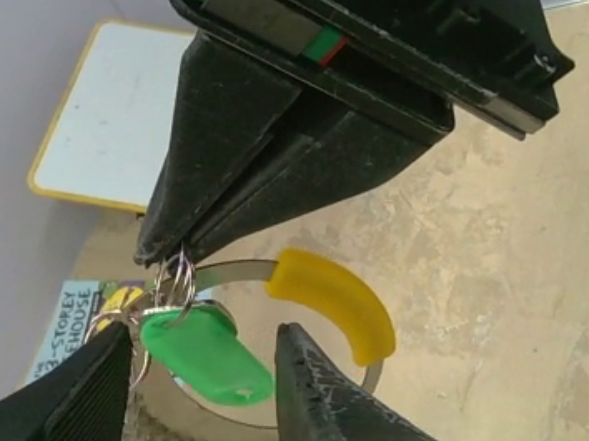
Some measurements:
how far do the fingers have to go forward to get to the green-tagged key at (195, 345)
0.8 cm

